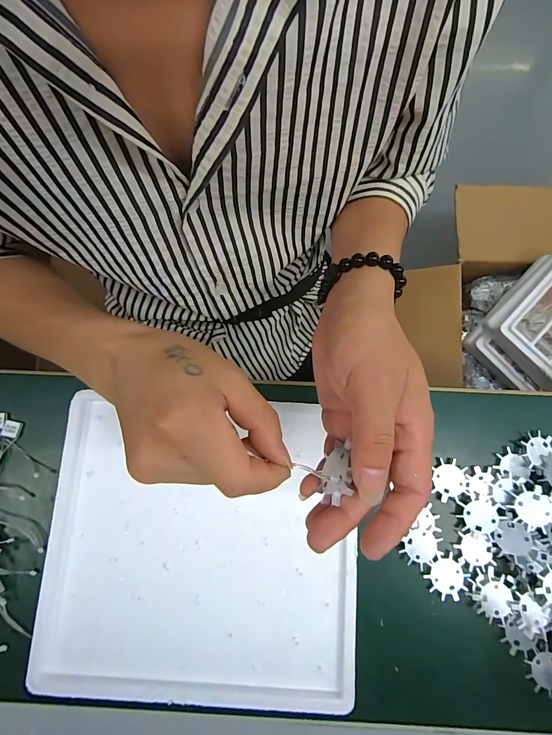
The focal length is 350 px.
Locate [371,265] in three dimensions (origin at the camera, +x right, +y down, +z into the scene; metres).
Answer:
(0.067, -0.071, 0.242)

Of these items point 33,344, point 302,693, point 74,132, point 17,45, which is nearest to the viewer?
point 17,45

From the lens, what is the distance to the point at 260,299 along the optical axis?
0.384 metres

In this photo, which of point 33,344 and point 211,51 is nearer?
point 211,51

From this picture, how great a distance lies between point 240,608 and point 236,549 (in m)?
0.048

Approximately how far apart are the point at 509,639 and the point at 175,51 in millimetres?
499

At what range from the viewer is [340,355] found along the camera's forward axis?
0.631 ft

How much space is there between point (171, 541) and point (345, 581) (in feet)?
0.521

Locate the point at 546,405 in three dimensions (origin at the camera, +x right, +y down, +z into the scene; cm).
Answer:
(32.9, 4.6, 42.3)

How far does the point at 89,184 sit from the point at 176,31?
3.99 inches

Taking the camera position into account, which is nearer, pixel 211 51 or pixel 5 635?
pixel 211 51

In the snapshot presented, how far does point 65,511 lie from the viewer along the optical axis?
1.041ft

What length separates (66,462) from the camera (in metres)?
0.322

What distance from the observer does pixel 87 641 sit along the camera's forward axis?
30.0 centimetres

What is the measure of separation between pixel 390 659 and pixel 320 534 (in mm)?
221

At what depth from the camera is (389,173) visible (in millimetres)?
290

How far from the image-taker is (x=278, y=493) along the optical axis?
12.78 inches

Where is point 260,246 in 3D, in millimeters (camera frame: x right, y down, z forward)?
(-14, -109, 314)

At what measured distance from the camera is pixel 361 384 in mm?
185

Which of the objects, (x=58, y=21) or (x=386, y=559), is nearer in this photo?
(x=58, y=21)

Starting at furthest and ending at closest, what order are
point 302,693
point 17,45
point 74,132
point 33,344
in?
point 302,693
point 33,344
point 74,132
point 17,45

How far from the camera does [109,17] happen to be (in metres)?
0.160

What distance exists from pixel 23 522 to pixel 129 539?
11.3 cm
